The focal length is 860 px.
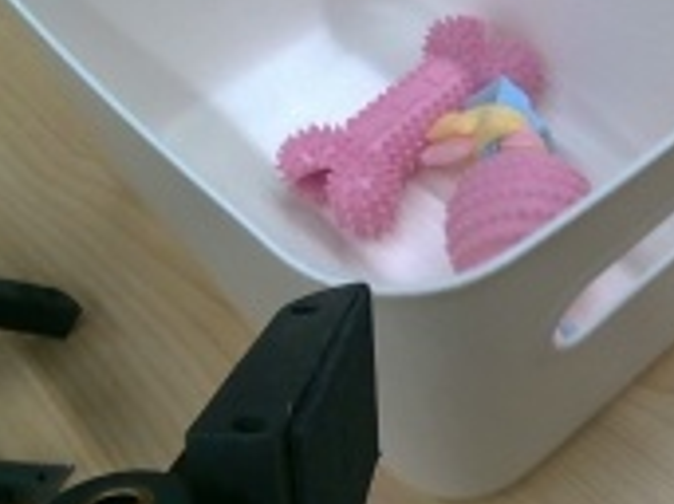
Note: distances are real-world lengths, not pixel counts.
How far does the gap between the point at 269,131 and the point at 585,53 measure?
5.74 inches

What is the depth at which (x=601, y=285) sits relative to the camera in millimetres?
319

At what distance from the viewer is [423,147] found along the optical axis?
35.5 cm

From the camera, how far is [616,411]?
0.968ft

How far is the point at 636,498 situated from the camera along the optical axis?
275mm

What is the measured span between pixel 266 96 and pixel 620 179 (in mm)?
269

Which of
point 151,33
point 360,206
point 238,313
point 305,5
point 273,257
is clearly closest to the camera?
point 273,257

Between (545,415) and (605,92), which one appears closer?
(545,415)

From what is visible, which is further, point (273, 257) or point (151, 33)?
point (151, 33)

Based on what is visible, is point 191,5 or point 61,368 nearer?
point 61,368

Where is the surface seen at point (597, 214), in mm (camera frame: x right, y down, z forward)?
(55, -8, 175)

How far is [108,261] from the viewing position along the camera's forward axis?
15.28 inches

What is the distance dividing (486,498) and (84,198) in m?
0.229

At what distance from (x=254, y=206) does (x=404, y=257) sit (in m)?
0.073

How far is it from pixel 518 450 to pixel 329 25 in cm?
25.4

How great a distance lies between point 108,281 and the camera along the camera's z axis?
38.1cm

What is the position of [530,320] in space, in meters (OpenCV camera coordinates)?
(0.044, 0.016, 0.192)

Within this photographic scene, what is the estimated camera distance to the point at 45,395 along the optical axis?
35.5 cm

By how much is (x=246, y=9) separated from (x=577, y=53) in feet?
0.509

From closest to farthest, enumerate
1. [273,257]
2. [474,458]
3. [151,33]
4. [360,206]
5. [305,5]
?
[273,257], [474,458], [360,206], [151,33], [305,5]

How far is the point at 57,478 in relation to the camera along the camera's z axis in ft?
1.010

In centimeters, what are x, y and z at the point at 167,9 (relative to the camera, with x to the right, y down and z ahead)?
(-6.8, -10.2, 39.4)

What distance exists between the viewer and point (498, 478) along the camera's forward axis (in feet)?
0.871
